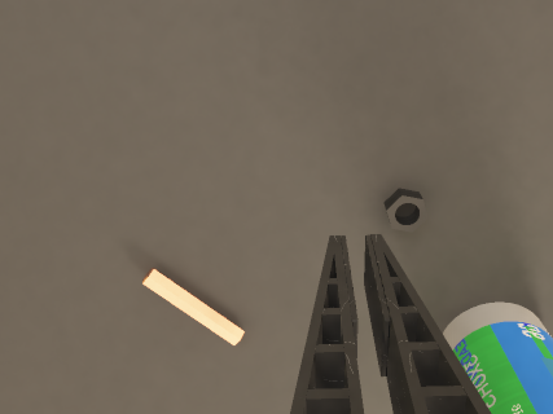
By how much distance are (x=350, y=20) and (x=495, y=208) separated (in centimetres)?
10.4

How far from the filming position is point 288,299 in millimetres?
241

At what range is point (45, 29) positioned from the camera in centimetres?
19.5

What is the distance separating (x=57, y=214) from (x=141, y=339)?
75 millimetres

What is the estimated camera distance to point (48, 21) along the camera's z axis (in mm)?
194

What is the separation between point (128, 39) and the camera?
0.195 m

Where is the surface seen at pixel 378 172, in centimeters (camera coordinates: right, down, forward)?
(4.4, -1.5, 21.1)

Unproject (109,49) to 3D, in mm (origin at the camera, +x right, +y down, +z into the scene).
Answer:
(-64, -61, 197)

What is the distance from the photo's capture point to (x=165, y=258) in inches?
9.24

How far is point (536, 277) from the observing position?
8.99 inches

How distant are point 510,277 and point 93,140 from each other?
197mm

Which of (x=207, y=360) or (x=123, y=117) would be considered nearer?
(x=123, y=117)

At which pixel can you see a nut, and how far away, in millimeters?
(413, 217), 214 millimeters

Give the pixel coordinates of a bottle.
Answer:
(547, 412)

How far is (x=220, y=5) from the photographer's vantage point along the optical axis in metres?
0.187

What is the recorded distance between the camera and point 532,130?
19.9 cm

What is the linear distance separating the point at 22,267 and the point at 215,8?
0.491ft

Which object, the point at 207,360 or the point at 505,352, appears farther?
the point at 207,360
